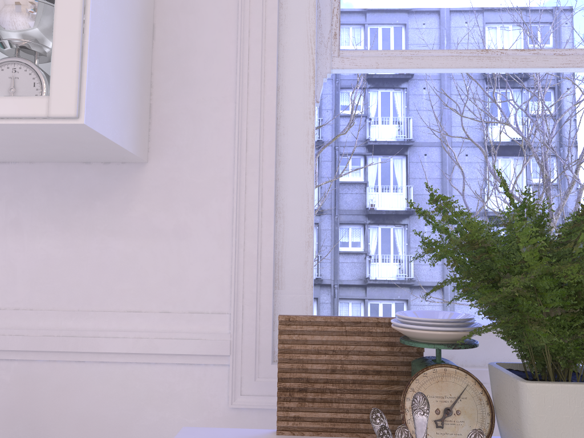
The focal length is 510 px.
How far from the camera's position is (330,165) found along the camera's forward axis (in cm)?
476

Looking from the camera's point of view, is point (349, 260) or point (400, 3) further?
point (349, 260)

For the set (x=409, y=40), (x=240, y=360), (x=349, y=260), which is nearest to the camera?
(x=240, y=360)

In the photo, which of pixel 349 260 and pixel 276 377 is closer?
pixel 276 377

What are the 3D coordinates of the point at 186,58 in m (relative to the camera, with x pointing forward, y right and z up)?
(1.42, -0.30, 0.45)

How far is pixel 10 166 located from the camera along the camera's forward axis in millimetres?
1419

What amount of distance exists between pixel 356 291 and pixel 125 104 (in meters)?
3.67

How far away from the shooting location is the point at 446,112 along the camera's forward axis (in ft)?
15.6

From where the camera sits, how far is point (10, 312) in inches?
54.2

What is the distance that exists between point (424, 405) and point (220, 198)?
95 cm

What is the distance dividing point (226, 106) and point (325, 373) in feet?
2.54

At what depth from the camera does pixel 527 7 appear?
5.05ft

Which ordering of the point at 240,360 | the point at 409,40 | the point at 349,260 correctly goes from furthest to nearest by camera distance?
the point at 349,260 → the point at 409,40 → the point at 240,360

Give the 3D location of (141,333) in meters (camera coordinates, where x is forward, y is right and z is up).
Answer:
(1.34, -0.40, -0.30)

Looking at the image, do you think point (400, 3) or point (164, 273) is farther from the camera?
point (400, 3)

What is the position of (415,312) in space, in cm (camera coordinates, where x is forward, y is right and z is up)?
(100, 24, -18)

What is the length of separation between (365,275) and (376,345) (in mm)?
3664

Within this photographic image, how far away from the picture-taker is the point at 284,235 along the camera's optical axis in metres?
1.40

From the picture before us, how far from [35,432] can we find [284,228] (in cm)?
86

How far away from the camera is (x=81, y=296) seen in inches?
54.2

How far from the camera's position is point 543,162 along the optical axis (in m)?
2.99

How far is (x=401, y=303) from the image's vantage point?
461 cm

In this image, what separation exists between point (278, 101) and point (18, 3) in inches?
26.2
